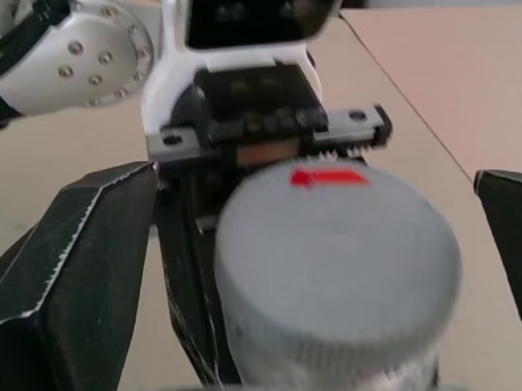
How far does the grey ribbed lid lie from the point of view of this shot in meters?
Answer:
Approx. 0.096 m
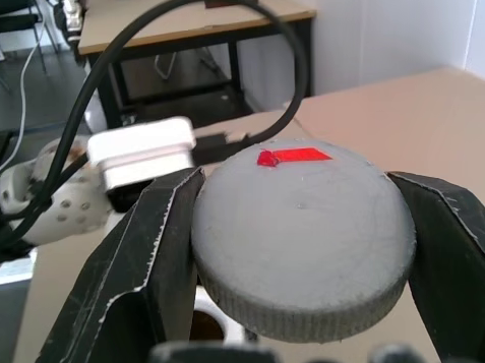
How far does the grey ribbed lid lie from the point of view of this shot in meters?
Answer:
Approx. 0.077 m
